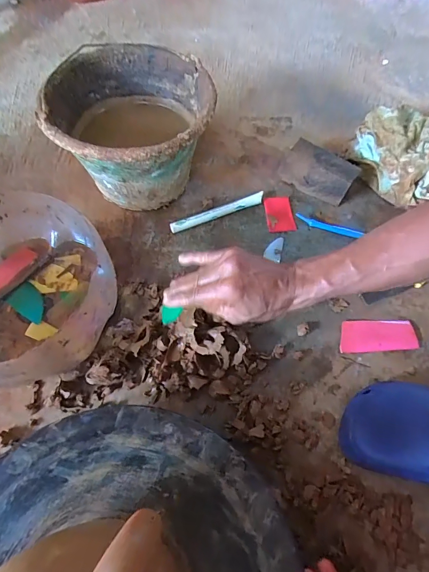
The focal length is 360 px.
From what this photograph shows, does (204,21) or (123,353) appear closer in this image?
(123,353)

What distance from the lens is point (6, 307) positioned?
506mm

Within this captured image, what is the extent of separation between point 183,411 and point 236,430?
74 mm

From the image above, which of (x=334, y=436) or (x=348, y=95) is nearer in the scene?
(x=334, y=436)

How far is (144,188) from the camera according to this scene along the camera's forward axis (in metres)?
0.56

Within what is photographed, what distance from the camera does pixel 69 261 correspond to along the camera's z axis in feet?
1.79

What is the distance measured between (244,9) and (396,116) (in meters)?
0.59

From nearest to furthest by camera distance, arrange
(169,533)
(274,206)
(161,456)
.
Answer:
(169,533) < (161,456) < (274,206)

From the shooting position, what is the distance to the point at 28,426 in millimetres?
454

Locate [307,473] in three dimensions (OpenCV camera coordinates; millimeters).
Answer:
(111, 226, 428)

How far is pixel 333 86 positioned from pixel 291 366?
2.147 ft

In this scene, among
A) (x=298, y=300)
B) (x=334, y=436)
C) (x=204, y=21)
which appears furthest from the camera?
(x=204, y=21)

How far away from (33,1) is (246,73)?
0.70 meters

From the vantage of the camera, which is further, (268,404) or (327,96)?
(327,96)

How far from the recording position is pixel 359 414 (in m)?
0.43

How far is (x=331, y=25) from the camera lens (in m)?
0.93

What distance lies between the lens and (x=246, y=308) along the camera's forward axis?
0.39 meters

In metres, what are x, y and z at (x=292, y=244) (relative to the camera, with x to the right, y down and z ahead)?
(0.131, -0.070, 0.594)

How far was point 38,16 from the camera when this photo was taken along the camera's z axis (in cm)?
97.1

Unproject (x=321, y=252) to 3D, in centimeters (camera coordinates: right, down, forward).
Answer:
(17.6, -5.5, 58.6)

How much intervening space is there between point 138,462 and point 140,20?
1.07 m

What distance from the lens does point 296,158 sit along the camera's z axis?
60.6cm

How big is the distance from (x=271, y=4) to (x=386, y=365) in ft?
3.30
